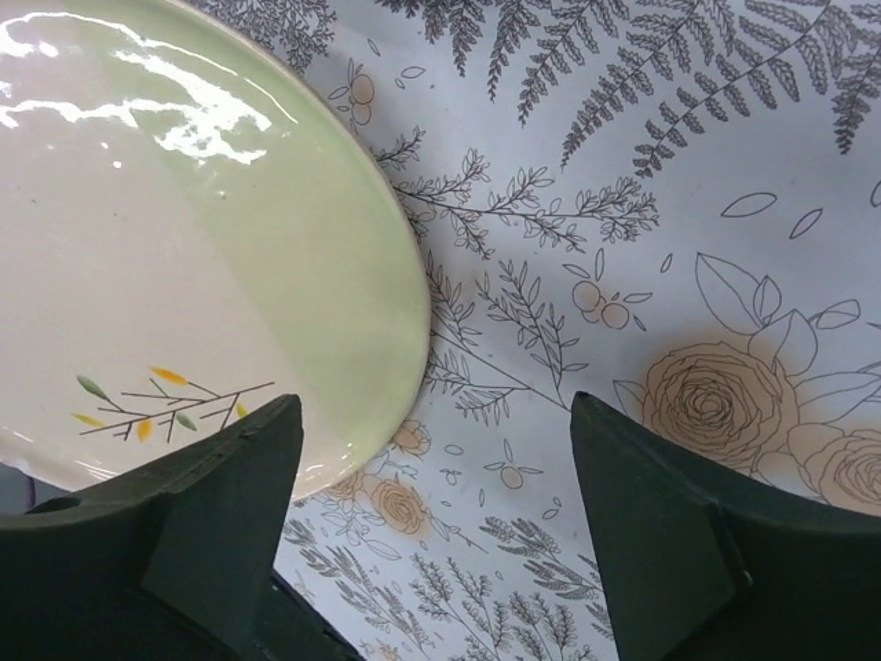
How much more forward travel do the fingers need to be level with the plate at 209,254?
I'd say 0.059 metres.

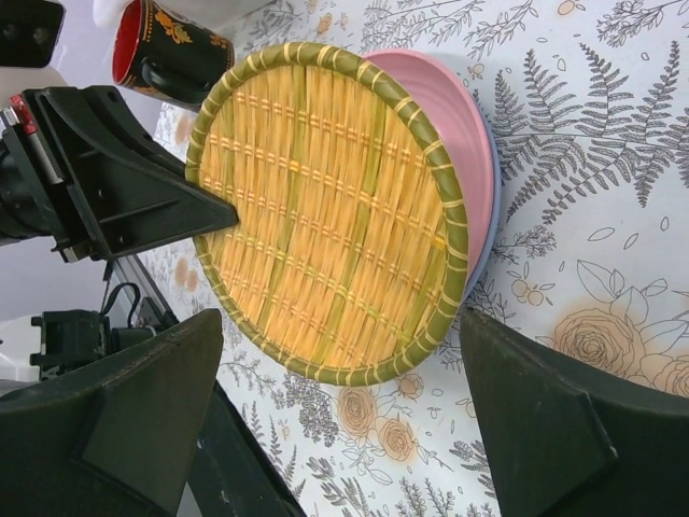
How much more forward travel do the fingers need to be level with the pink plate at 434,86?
I'd say 0.167 metres.

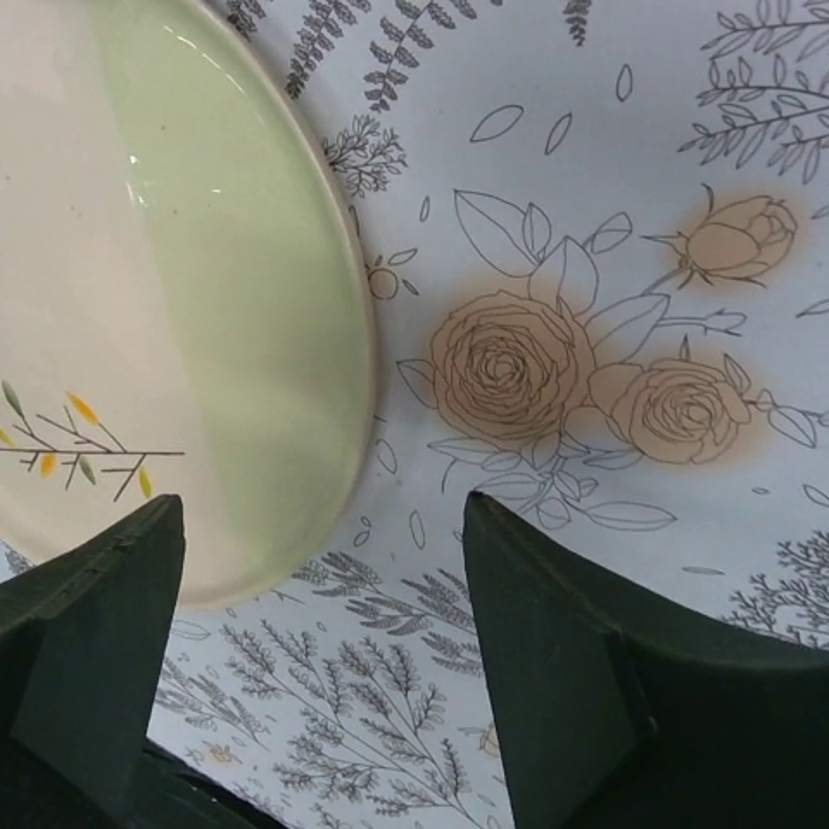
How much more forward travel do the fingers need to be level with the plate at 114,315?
I'd say 0.083 metres.

